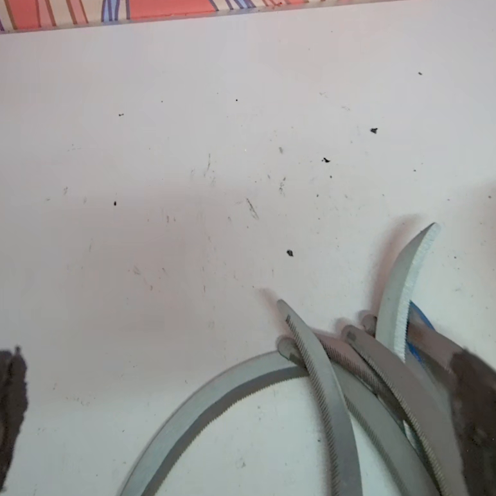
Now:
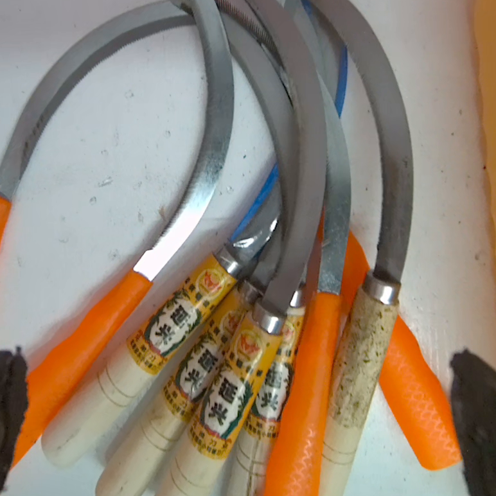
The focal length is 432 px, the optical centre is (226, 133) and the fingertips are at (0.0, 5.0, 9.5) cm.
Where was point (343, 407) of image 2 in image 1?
out of view
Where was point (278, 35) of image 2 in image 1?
[397, 384]
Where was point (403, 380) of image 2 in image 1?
out of view
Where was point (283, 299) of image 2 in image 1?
out of view
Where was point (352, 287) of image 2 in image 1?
out of view
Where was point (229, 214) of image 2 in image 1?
out of view
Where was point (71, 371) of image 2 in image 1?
out of view
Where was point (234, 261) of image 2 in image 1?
out of view
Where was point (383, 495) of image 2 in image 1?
out of view
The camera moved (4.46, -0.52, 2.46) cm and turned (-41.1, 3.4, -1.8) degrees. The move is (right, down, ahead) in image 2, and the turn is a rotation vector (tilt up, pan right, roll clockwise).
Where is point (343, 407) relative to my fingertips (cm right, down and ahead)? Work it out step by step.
In image 1: out of view, so can't triangulate
Depth ≈ 21.9 cm
Right of the camera ≈ 6.0 cm
Down from the camera ≈ 13.0 cm
From the fingertips = (right, down, depth) - fingertips = (6.0, 13.0, 21.9) - (0.0, 5.0, 9.5) = (6.0, 8.0, 12.4) cm
Between the fingers? no
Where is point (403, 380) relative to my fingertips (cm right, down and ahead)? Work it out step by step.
In image 1: out of view, so can't triangulate
Depth ≈ 22.9 cm
Right of the camera ≈ 9.4 cm
Down from the camera ≈ 12.3 cm
From the fingertips = (right, down, depth) - fingertips = (9.4, 12.3, 22.9) - (0.0, 5.0, 9.5) = (9.4, 7.3, 13.4) cm
Between the fingers? no
